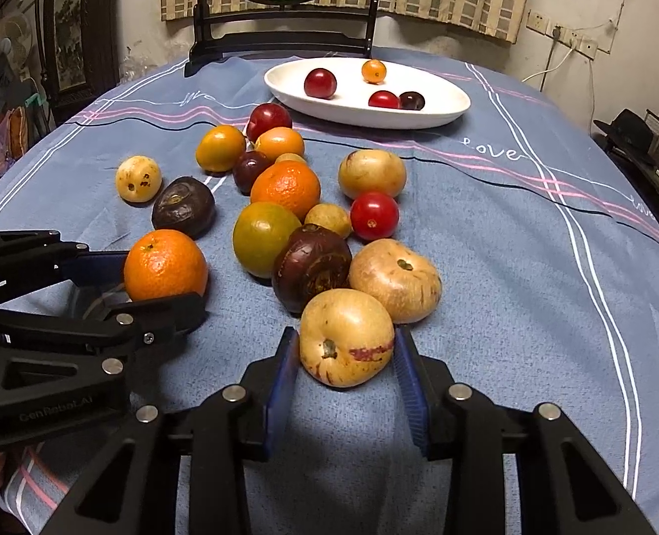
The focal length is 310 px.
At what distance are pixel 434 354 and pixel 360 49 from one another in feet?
1.81

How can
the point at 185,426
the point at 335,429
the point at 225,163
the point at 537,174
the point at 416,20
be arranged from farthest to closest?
the point at 416,20, the point at 537,174, the point at 225,163, the point at 335,429, the point at 185,426

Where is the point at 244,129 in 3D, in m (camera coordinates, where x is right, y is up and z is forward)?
(-0.089, 0.139, 0.279)

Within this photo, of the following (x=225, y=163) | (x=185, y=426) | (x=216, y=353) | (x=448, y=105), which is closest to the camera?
(x=185, y=426)

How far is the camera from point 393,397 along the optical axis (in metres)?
0.12

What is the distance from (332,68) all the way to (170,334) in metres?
0.44

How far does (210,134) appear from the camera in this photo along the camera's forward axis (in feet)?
0.70

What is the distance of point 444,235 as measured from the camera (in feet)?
0.61

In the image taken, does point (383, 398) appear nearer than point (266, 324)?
Yes

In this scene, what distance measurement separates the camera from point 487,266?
16.9 centimetres

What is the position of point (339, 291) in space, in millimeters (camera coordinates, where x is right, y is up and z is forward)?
(4, -10, 122)

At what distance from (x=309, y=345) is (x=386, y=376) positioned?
0.128 feet

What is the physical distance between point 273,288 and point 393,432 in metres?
0.08

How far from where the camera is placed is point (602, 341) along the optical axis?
132 mm

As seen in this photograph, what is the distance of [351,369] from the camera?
0.11m

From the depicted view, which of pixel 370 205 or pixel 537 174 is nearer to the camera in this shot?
pixel 370 205

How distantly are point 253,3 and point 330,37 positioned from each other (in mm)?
687

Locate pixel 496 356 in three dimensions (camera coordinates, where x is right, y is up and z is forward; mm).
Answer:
(83, -46, 133)

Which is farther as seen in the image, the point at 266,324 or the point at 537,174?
the point at 537,174

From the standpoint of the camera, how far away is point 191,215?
171 millimetres

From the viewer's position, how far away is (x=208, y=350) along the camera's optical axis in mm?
133

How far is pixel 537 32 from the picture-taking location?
68.9 cm

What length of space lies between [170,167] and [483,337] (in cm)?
27.2
